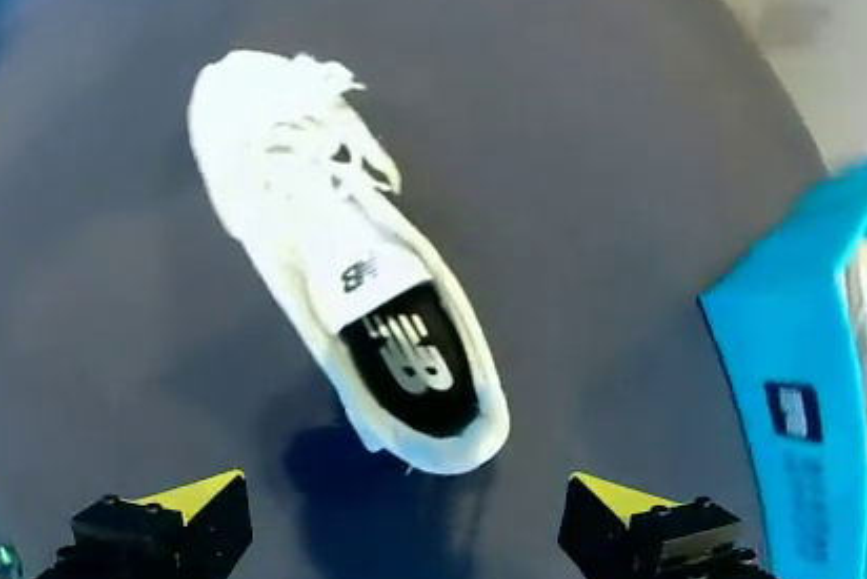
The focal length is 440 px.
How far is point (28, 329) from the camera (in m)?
0.263
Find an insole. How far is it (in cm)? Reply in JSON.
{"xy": [409, 354], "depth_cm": 25.1}
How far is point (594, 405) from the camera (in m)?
0.297
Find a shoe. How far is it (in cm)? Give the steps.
Location: (301, 180)
Edge pixels: (276, 299), (415, 229)
Size in pixels = sqrt((415 - 276)**2 + (299 - 229)**2) = 156 px
True size ~ 7.1 cm
Depth = focal length * true size / size in pixels = 440 * 7.1 / 156 = 20.0 cm
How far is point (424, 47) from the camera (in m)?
0.300
